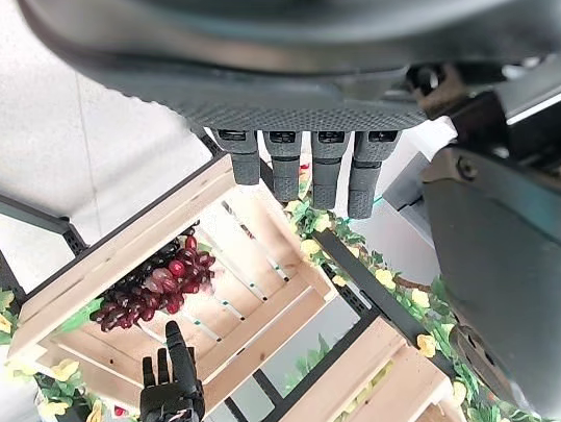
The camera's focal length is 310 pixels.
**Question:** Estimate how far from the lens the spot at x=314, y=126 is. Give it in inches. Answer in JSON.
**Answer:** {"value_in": 3.2}

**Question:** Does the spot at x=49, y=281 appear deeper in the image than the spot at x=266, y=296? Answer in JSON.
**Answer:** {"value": false}

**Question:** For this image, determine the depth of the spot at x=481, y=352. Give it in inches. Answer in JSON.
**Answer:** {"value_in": 2.9}

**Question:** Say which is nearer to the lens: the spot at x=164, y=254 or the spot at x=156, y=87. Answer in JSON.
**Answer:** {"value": "spot at x=156, y=87"}

